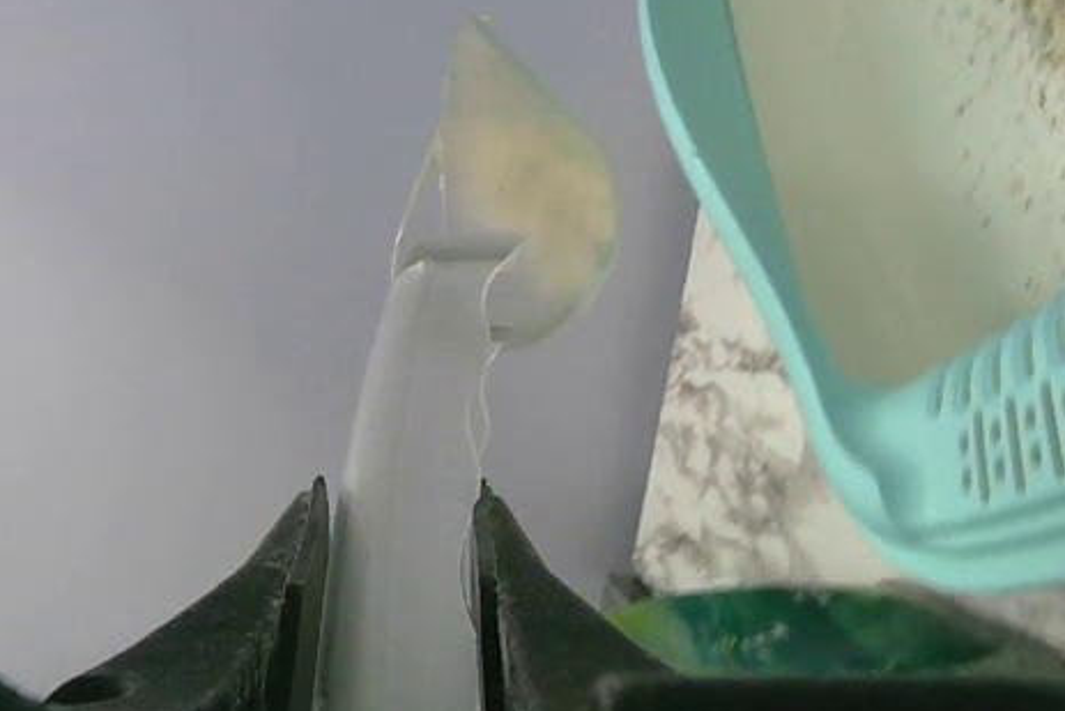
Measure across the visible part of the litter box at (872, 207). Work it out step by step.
Actual size ≈ 15.7 cm
Edge pixels: (741, 269), (1058, 121)
Size in the image = sqrt((1058 - 741)^2 + (269 - 121)^2) = 350 px
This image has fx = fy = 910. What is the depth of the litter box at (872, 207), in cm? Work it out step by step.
Depth = focal length * actual size / size in the image = 910 * 15.7 / 350 = 40.8 cm
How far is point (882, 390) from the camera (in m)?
0.356
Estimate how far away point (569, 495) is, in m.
0.833
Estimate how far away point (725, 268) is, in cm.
69.3
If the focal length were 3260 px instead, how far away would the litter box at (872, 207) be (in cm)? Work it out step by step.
Depth = focal length * actual size / size in the image = 3260 * 15.7 / 350 = 146.2 cm
